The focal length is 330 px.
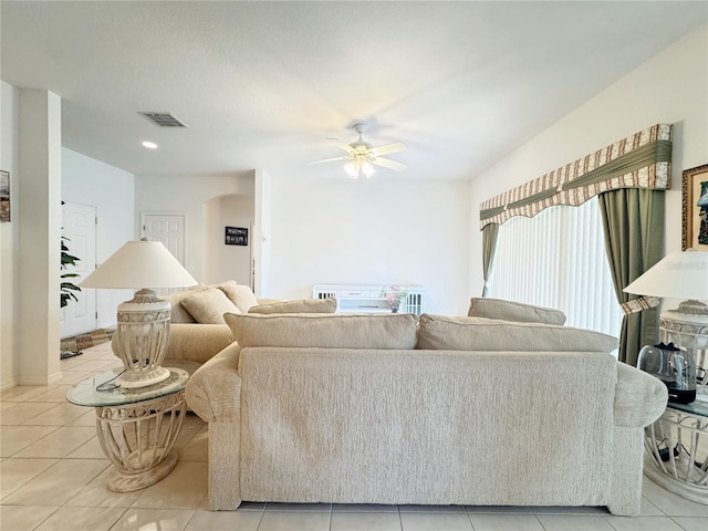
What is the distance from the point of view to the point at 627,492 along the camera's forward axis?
1491 millimetres

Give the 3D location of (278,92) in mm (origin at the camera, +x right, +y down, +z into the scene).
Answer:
(-616, -1407, 2646)

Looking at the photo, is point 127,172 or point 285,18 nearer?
point 285,18

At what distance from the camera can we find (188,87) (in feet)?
8.57

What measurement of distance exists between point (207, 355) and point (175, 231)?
401 centimetres

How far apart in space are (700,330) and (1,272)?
15.6 ft

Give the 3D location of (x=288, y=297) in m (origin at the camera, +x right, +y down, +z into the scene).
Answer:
(-1.15, 0.55, 5.70)

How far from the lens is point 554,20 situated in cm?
182

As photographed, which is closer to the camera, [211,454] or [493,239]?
[211,454]

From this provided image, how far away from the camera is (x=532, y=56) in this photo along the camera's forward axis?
213cm

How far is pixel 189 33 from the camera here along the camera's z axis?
6.53 ft

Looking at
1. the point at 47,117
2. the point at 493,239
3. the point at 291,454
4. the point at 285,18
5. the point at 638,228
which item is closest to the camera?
the point at 291,454

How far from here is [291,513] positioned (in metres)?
1.50

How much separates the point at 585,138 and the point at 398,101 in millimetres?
1621

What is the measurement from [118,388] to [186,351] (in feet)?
2.07

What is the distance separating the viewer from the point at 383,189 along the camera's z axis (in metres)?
5.61

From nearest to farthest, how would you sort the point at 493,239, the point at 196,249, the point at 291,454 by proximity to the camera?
the point at 291,454 < the point at 493,239 < the point at 196,249

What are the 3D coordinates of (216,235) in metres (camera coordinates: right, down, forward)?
(-2.63, -0.58, 6.23)

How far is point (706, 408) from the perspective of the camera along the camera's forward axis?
4.96ft

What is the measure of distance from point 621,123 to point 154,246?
3254 mm

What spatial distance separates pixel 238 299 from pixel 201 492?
5.67 ft

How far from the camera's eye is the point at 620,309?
7.97 ft

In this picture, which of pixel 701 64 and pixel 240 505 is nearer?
pixel 240 505
